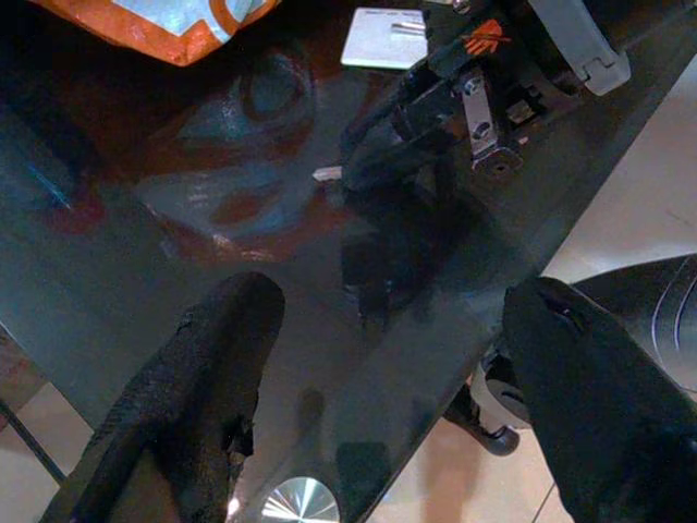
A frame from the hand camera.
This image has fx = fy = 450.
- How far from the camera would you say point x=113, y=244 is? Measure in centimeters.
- Its depth is about 21.5 centimeters.
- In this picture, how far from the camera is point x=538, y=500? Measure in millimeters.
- Depth: 760 millimeters.
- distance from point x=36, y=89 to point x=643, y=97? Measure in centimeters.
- About 34.9 centimeters apart.
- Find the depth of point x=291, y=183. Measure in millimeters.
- I'd estimate 227 millimeters.
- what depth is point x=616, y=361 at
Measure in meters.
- Point x=616, y=361 sits about 0.068 meters away.
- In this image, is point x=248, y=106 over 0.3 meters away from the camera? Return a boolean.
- False
